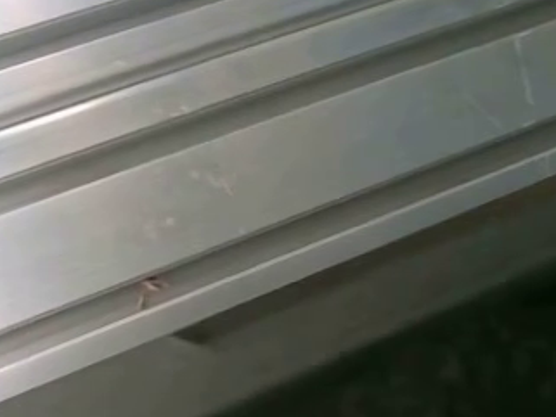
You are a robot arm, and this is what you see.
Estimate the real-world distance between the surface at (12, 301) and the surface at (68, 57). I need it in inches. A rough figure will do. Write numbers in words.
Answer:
Three inches
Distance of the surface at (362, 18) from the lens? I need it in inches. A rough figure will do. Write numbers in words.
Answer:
Nine inches
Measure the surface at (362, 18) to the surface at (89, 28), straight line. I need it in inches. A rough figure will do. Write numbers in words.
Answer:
Three inches
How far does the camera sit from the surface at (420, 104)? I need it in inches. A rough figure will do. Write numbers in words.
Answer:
Nine inches
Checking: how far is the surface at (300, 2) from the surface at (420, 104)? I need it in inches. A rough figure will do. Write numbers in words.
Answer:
Two inches
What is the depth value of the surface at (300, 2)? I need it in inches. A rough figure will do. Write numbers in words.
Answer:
Eight inches
